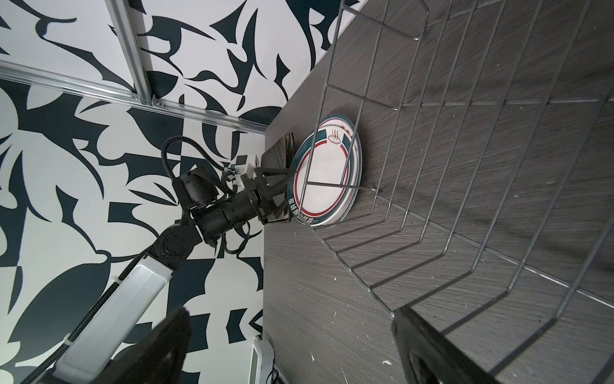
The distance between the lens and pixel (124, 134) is 681 mm.
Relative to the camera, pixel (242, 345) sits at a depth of 747 mm.
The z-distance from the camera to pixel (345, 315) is 365 mm.
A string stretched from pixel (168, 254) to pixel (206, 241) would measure 65 mm.
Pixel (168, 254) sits 369 mm from the camera.
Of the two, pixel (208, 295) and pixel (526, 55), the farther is pixel (208, 295).
